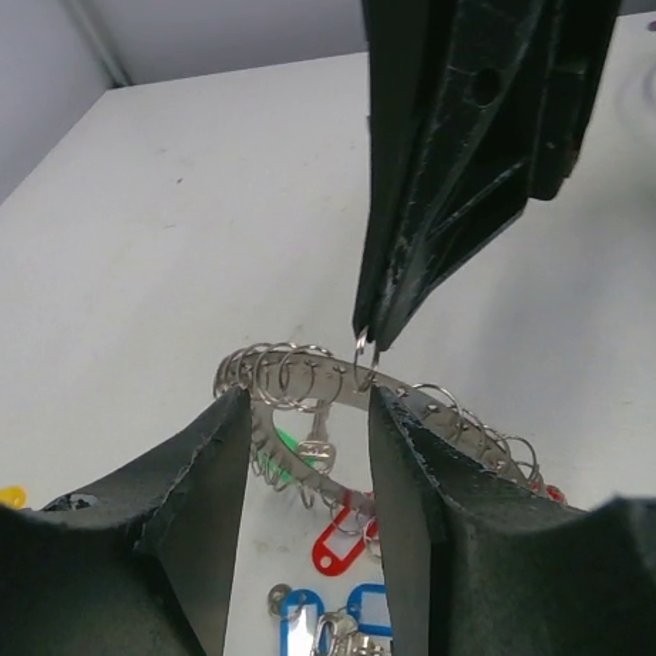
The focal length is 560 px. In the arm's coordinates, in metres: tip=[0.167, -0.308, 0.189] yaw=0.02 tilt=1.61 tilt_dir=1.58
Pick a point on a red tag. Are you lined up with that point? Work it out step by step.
Red tag: at (346, 532)
Going straight down, the gripper lands at: (415, 592)
Error right in the image ≈ -0.033 m
Error up in the image ≈ 0.032 m
Image right, in the arm's axes = (cos(yaw), sin(yaw)) = (cos(0.02), sin(0.02)) = (1.000, 0.020)
Image up, in the arm's axes = (-sin(yaw), cos(yaw)) = (-0.020, 1.000)
Move = error right × image right + error up × image up = -0.033 × (1.000, 0.020) + 0.032 × (-0.020, 1.000) = (-0.034, 0.031) m
New position = tip + move = (0.167, -0.308) + (-0.034, 0.031) = (0.133, -0.277) m
Length of the move = √((-0.034)² + 0.031²) = 0.046 m
Lined up (within 0.02 m)? 0.046 ≥ 0.02, so no
